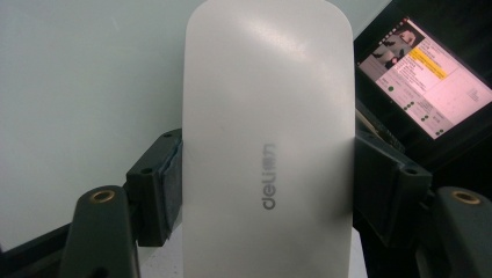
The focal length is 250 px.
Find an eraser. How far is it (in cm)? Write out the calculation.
Position in the image: (267, 132)
Endpoints: (183, 139), (353, 139)
Apparent size = 353 - 183 = 170 px
Actual size ≈ 6.0 cm
Depth = focal length · actual size / apparent size = 250 · 6.0 / 170 = 8.8 cm
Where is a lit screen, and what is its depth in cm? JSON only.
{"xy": [431, 75], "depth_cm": 131.7}
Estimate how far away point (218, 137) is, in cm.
8.8
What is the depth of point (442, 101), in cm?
129.6
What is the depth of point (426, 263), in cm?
6.5
